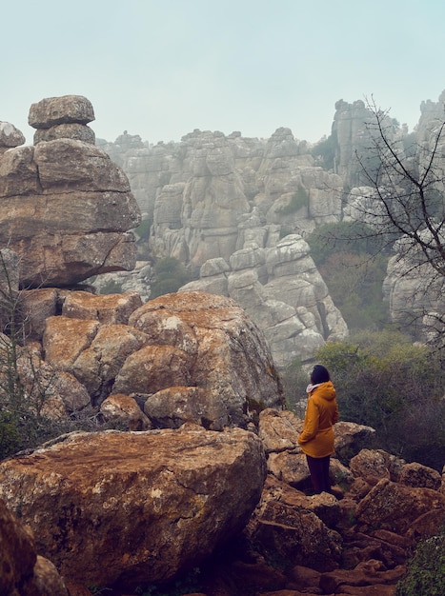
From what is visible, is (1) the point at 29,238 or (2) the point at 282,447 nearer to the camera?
(2) the point at 282,447

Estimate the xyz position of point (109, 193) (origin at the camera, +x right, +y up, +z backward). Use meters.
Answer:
(-3.20, 2.95, -16.27)

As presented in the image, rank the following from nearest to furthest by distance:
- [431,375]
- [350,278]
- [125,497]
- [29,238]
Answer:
[125,497] → [29,238] → [431,375] → [350,278]

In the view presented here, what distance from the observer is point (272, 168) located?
7525 centimetres

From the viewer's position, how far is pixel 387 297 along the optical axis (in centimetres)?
4859

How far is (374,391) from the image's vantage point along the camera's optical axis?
667 inches

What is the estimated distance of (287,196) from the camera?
6981 centimetres

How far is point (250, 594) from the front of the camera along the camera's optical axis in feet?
18.8

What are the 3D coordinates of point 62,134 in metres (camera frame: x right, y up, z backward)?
(-4.63, 4.73, -16.66)

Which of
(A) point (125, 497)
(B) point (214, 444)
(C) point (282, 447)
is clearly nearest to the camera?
(A) point (125, 497)

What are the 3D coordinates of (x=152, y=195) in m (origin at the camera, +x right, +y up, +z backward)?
(-9.62, 14.16, -79.56)

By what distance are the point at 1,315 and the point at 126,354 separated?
12.5ft

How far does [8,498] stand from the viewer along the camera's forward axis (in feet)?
17.9

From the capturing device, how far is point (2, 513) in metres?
3.56

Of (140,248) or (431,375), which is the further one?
(140,248)

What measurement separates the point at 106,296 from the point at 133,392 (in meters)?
3.87

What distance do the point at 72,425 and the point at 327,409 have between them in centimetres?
438

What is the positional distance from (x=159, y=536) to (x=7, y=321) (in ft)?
31.6

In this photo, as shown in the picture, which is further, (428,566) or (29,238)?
(29,238)

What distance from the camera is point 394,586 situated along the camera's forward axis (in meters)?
5.84

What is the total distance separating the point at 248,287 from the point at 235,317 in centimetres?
3793

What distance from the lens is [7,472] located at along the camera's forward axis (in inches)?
221

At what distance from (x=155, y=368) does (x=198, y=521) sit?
585cm
